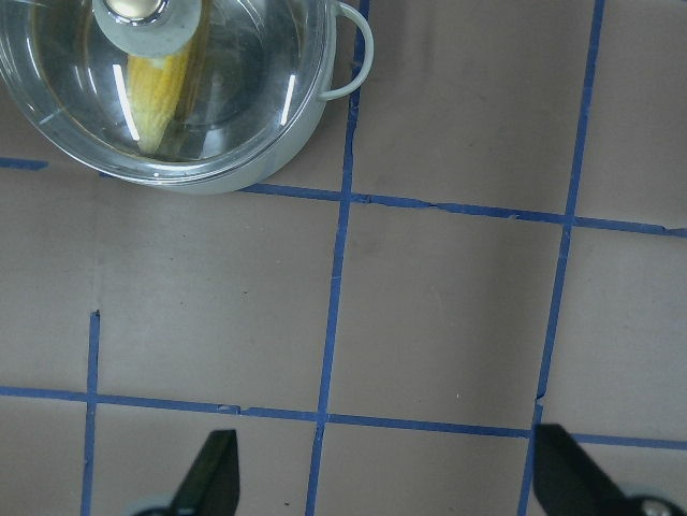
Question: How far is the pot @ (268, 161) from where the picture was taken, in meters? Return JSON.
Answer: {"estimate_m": 0.409}

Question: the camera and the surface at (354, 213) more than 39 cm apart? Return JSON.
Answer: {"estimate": true}

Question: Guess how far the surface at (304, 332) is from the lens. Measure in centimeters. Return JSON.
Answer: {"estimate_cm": 52.7}

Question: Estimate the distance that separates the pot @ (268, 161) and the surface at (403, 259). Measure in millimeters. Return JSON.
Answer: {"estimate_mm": 186}

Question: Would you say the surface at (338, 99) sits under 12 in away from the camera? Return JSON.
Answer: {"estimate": false}

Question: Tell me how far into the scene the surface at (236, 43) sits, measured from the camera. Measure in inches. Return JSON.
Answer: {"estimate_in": 17.8}

